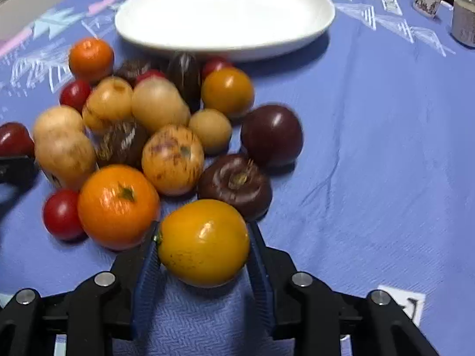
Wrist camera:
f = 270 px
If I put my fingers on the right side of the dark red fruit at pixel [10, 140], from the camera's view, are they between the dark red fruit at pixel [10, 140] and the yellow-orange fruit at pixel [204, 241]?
Yes.
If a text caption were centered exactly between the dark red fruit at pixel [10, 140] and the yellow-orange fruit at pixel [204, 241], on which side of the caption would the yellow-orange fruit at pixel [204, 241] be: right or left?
Right.
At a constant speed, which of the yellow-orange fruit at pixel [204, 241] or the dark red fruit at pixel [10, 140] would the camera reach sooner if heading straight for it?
The yellow-orange fruit.
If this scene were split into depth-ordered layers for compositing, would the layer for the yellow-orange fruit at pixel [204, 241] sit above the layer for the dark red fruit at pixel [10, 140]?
Yes.
